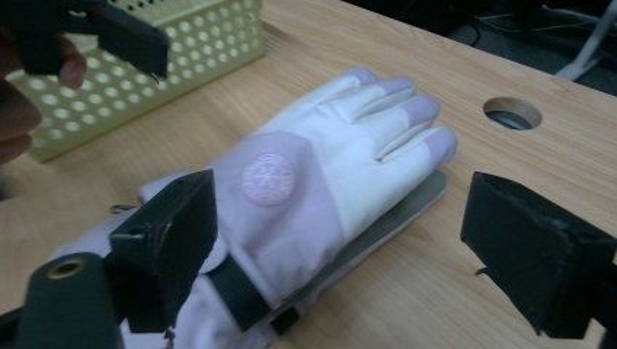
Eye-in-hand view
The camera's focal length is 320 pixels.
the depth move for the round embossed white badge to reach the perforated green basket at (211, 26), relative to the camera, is farther
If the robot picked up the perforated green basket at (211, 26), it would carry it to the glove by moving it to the right in the frame.
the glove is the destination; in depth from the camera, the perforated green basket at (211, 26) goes closer
